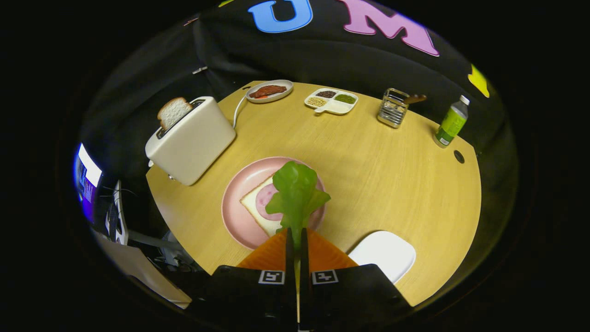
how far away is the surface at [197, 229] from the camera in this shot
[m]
0.274 meters

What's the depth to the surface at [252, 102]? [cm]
53.2 centimeters

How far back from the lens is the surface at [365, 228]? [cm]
23.7 centimeters

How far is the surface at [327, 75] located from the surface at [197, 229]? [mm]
763 millimeters

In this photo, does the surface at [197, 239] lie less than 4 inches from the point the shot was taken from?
no

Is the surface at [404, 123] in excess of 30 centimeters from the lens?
yes

